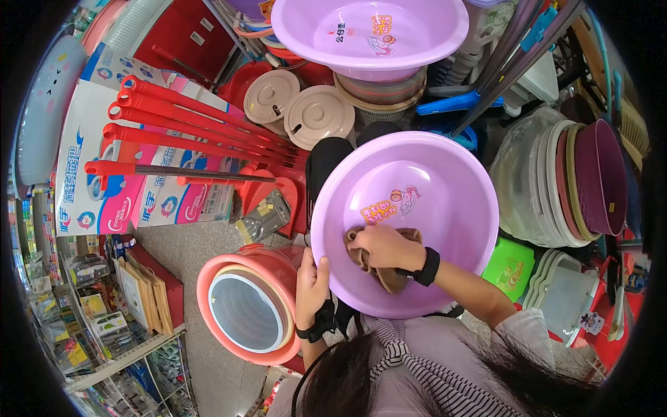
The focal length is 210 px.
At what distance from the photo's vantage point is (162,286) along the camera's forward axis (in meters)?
0.81

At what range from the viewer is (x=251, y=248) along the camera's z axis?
0.60m

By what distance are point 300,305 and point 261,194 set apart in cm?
64.3

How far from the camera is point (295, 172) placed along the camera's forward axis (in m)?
0.84

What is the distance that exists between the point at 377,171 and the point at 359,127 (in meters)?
0.40

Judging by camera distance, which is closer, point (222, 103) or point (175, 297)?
point (222, 103)

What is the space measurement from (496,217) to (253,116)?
0.74 metres

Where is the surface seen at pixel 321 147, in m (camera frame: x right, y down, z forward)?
(-0.022, -0.133, 0.477)

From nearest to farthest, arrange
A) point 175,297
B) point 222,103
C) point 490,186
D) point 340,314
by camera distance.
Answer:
point 490,186, point 340,314, point 222,103, point 175,297

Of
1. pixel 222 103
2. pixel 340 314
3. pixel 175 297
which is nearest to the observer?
pixel 340 314

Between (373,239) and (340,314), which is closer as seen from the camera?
(373,239)

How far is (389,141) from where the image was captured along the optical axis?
0.947ft

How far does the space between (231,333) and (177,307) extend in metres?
0.82

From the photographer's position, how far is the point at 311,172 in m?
0.50

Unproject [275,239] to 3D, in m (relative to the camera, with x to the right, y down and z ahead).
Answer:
(-0.244, 0.148, 0.895)

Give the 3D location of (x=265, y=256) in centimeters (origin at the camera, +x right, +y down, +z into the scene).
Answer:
(-19.7, 15.0, 60.0)

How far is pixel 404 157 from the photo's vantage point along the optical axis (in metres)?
0.37

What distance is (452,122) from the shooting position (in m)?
0.67

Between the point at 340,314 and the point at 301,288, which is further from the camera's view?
the point at 340,314

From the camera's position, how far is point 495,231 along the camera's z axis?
0.29 meters

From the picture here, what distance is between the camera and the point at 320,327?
1.108 feet

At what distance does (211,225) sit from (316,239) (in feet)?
2.85

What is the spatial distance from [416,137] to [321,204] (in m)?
0.17
